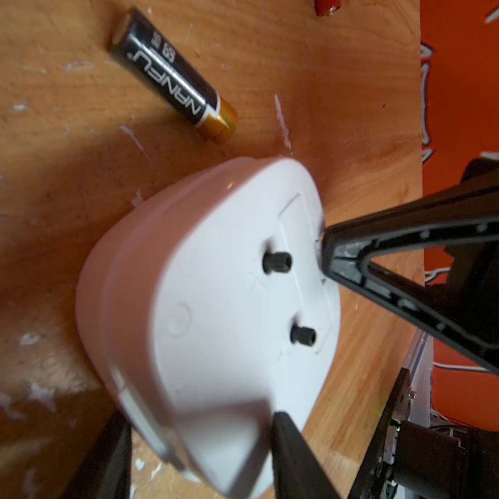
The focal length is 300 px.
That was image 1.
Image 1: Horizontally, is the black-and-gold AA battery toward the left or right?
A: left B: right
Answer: A
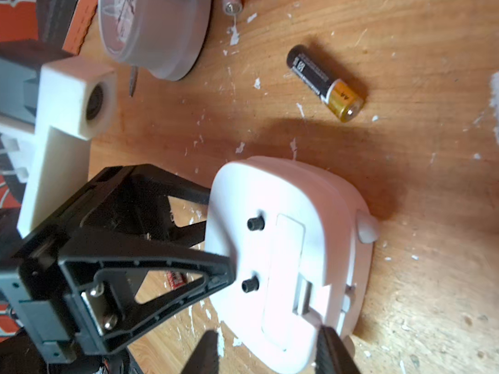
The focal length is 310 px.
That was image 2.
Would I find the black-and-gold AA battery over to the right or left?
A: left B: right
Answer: B
